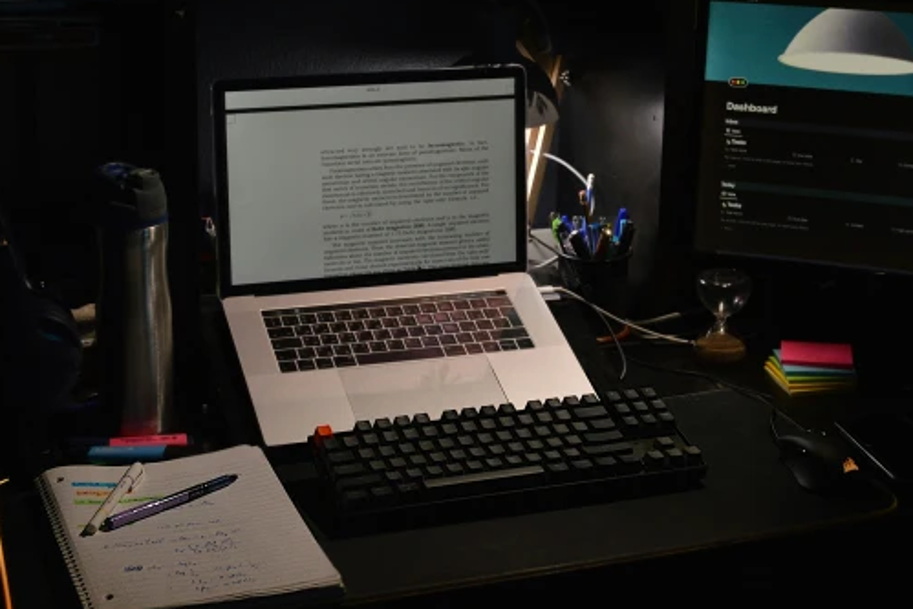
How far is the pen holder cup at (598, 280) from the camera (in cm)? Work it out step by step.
Edge pixels: (561, 282), (628, 282)
Physical size ~ 9.5 cm
Size in the image = 628 - 561 = 67 px
Focal length ~ 1390 px
Depth = focal length * physical size / size in the image = 1390 * 9.5 / 67 = 197.1 cm
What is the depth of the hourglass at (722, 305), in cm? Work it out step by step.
Edge pixels: (724, 268), (722, 362)
Physical size ~ 12.7 cm
Size in the image = sqrt((724 - 722)**2 + (362 - 268)**2) = 94 px
Depth = focal length * physical size / size in the image = 1390 * 12.7 / 94 = 187.8 cm
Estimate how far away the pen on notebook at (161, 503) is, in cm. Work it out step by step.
Edge pixels: (99, 527), (238, 477)
Physical size ~ 14.9 cm
Size in the image = sqrt((238 - 99)**2 + (527 - 477)**2) = 148 px
Depth = focal length * physical size / size in the image = 1390 * 14.9 / 148 = 139.9 cm
